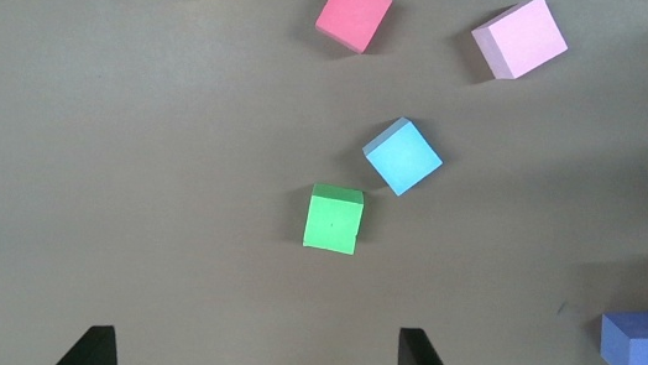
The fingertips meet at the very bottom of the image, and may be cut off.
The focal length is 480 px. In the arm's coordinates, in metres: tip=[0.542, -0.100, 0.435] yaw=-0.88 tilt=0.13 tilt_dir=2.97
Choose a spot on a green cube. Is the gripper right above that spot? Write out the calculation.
Green cube: pixel (336, 207)
Where the gripper would land: (313, 164)
Error right in the picture ≈ 0.028 m
Error up in the picture ≈ -0.040 m
Picture right, in the arm's axes = (cos(yaw), sin(yaw)) = (cos(-0.88), sin(-0.88)) = (0.637, -0.771)
Picture up, in the arm's axes = (-sin(yaw), cos(yaw)) = (0.771, 0.637)
Move = error right × picture right + error up × picture up = 0.028 × (0.637, -0.771) + (-0.040) × (0.771, 0.637) = (-0.013, -0.047) m
New position = tip + move = (0.542, -0.100) + (-0.013, -0.047) = (0.529, -0.147) m
Length of the move = √((-0.013)² + (-0.047)²) = 0.049 m
Lined up (within 0.02 m)? 0.049 ≥ 0.02, so no
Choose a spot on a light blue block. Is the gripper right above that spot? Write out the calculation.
Light blue block: pixel (400, 154)
Where the gripper would land: (313, 164)
Error right in the picture ≈ 0.097 m
Error up in the picture ≈ 0.021 m
Picture right, in the arm's axes = (cos(yaw), sin(yaw)) = (cos(-0.88), sin(-0.88)) = (0.637, -0.771)
Picture up, in the arm's axes = (-sin(yaw), cos(yaw)) = (0.771, 0.637)
Move = error right × picture right + error up × picture up = 0.097 × (0.637, -0.771) + 0.021 × (0.771, 0.637) = (0.078, -0.061) m
New position = tip + move = (0.542, -0.100) + (0.078, -0.061) = (0.620, -0.161) m
Length of the move = √(0.078² + (-0.061)²) = 0.099 m
Lined up (within 0.02 m)? 0.099 ≥ 0.02, so no
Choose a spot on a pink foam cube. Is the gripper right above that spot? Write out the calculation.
Pink foam cube: pixel (355, 8)
Where the gripper would land: (313, 164)
Error right in the picture ≈ 0.047 m
Error up in the picture ≈ 0.175 m
Picture right, in the arm's axes = (cos(yaw), sin(yaw)) = (cos(-0.88), sin(-0.88)) = (0.637, -0.771)
Picture up, in the arm's axes = (-sin(yaw), cos(yaw)) = (0.771, 0.637)
Move = error right × picture right + error up × picture up = 0.047 × (0.637, -0.771) + 0.175 × (0.771, 0.637) = (0.165, 0.075) m
New position = tip + move = (0.542, -0.100) + (0.165, 0.075) = (0.707, -0.025) m
Length of the move = √(0.165² + 0.075²) = 0.181 m
Lined up (within 0.02 m)? 0.181 ≥ 0.02, so no
